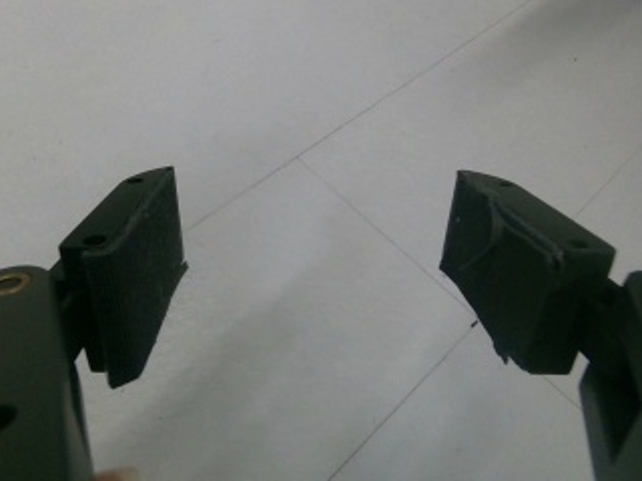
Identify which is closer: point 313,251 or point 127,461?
point 127,461

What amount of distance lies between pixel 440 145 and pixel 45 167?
16.2 cm

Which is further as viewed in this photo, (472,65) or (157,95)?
(472,65)

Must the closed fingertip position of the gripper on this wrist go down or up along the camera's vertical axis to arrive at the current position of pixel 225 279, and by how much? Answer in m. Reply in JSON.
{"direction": "down", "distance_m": 0.018}

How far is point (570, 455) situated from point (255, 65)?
7.61 inches

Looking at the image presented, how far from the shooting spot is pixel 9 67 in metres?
0.19

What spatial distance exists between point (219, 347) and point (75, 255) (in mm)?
73

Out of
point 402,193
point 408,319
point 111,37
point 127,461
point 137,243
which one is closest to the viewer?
point 137,243

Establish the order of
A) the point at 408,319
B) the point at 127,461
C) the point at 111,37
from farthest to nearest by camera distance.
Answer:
the point at 111,37
the point at 408,319
the point at 127,461

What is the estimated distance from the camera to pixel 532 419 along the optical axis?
137mm

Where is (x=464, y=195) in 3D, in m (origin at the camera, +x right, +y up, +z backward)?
(0.033, 0.011, -0.106)

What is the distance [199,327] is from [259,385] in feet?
0.09

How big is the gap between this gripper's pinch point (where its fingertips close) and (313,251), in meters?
0.05

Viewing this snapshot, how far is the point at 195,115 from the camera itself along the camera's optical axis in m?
0.18

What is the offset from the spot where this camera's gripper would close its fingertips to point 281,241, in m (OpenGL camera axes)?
(-0.010, -0.005, -0.051)

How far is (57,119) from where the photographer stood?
0.18 meters

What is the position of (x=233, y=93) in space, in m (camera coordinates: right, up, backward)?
(-0.040, 0.067, -0.194)

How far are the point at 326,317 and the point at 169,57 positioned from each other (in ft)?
0.48

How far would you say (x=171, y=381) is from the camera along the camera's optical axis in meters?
0.13

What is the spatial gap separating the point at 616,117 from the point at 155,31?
8.72 inches

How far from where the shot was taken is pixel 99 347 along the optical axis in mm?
79

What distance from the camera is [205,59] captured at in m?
0.20

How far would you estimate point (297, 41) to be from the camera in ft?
0.71

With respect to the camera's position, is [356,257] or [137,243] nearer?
[137,243]

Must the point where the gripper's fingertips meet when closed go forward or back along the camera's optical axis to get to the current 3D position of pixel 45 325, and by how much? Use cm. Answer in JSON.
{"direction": "back", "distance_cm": 4.6}

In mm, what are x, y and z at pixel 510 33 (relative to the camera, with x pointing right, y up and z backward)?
(97, 107, -232)

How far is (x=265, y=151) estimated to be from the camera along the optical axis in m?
0.18
